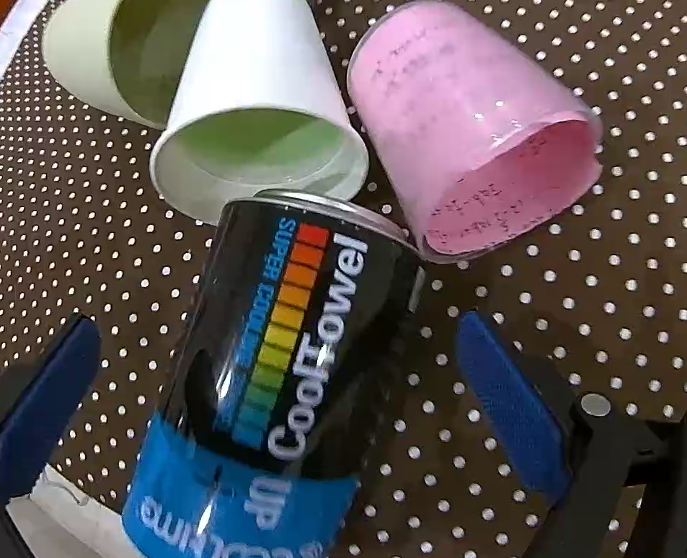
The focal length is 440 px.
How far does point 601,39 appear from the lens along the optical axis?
15.1cm

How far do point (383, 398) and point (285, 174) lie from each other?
0.091m

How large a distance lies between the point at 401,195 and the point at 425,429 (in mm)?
79

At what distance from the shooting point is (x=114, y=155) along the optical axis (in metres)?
0.211

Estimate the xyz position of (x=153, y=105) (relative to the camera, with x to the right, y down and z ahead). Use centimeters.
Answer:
(-8.0, -7.1, 16.5)

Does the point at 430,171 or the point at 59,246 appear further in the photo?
the point at 59,246

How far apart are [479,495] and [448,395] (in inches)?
1.53

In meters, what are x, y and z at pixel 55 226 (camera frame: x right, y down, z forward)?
(-0.162, -0.024, 0.213)

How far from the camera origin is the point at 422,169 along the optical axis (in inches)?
4.50

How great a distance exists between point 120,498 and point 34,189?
19.3 cm

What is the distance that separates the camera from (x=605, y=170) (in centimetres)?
14.4

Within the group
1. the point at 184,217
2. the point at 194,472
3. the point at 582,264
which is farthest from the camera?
the point at 184,217

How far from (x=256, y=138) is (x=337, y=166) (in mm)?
31

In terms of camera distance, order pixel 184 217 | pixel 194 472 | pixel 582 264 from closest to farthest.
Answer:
1. pixel 194 472
2. pixel 582 264
3. pixel 184 217

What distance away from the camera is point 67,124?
231mm

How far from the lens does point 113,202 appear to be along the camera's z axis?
0.202 metres

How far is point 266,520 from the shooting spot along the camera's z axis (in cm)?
9.7

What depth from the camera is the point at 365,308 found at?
0.350 feet

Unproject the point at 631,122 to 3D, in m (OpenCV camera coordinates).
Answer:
(0.117, -0.053, 0.143)

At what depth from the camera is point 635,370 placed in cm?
12.9

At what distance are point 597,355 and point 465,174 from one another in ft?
0.272

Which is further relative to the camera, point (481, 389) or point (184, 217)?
point (184, 217)
